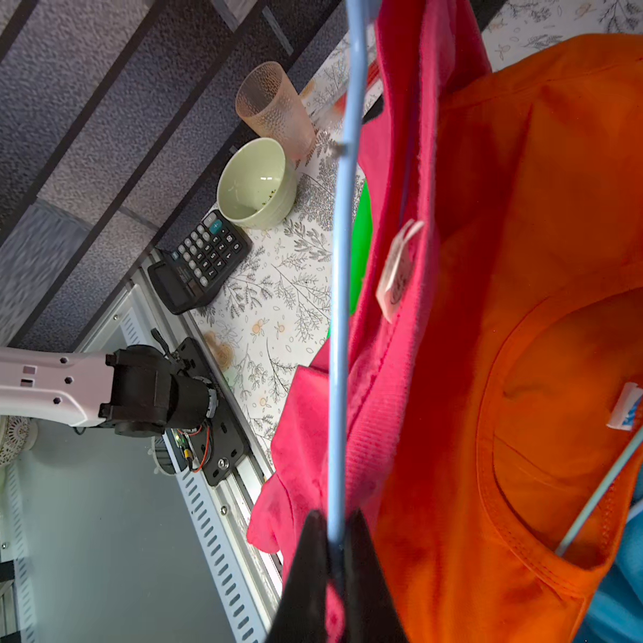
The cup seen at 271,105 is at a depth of 44.1 centimeters.
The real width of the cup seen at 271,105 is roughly 7.4 centimeters.
